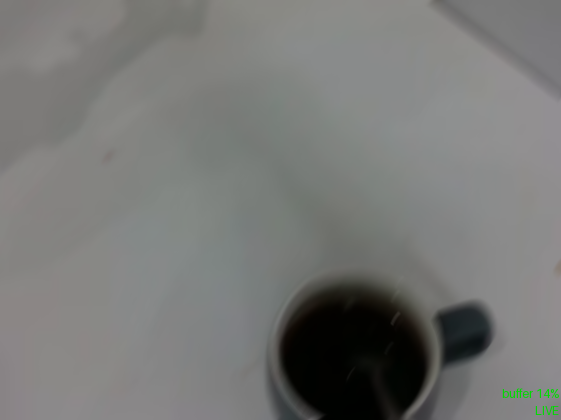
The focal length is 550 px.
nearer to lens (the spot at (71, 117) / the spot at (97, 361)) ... the spot at (97, 361)
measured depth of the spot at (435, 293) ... 351mm
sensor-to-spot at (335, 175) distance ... 404mm
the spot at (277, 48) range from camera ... 476mm
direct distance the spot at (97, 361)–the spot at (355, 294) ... 168mm
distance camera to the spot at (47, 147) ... 436mm
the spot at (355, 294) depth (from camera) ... 293mm
